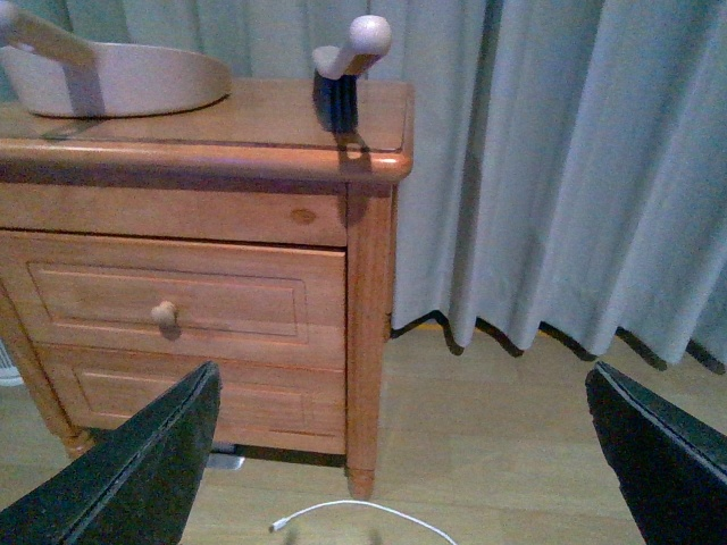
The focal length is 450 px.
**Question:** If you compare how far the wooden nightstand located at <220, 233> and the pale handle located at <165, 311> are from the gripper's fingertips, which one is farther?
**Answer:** The pale handle.

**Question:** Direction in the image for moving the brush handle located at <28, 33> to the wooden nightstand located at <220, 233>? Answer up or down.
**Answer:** Down.

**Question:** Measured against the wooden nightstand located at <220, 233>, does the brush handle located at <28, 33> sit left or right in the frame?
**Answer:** Left.

